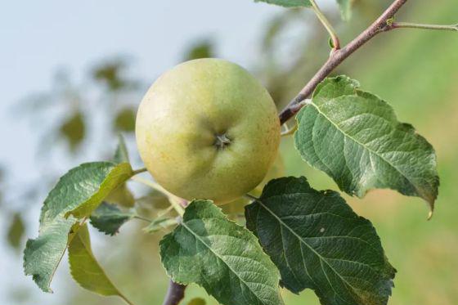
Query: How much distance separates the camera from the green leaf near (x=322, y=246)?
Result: Roughly 46.7cm from the viewpoint.
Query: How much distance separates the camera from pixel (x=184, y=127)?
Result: Roughly 46.4cm from the viewpoint.
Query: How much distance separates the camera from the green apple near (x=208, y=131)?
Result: Roughly 46.5cm from the viewpoint.
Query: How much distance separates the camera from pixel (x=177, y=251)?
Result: Roughly 46.4cm from the viewpoint.
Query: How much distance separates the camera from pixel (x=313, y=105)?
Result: Roughly 46.1cm from the viewpoint.
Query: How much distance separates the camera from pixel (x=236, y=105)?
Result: Roughly 46.5cm from the viewpoint.
